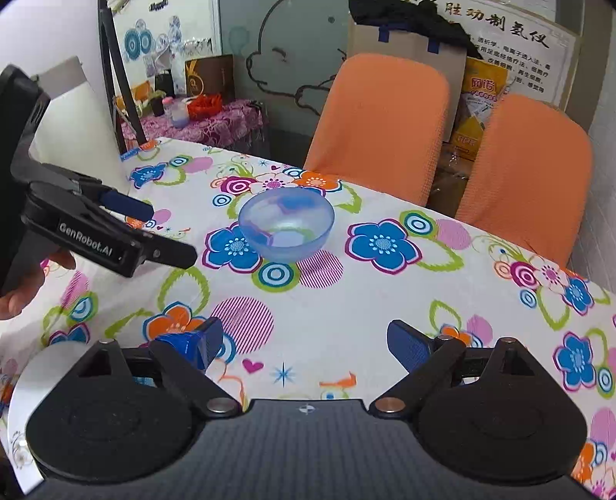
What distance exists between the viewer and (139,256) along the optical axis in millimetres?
142

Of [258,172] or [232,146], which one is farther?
[232,146]

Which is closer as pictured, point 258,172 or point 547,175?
point 258,172

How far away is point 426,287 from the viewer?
28.5 cm

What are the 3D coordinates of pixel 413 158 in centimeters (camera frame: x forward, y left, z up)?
(69.1, -27.4, 24.3)

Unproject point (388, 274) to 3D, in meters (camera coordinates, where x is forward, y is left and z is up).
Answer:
(0.298, -0.085, -0.024)

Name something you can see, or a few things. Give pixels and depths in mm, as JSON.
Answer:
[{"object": "flowered tablecloth", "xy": [347, 308], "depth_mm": 270}]

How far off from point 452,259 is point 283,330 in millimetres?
212

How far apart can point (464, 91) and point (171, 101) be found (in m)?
1.446

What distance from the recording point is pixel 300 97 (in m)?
1.369

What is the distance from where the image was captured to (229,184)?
1.369 ft

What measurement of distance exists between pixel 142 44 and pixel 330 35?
1.627 meters

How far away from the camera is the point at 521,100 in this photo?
52.2 centimetres

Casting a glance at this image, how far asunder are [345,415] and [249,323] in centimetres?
21.6

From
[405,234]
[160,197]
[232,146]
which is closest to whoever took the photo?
[405,234]

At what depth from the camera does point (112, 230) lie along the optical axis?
13.0 cm

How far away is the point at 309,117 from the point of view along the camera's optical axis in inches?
56.28

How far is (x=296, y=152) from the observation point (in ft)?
5.285
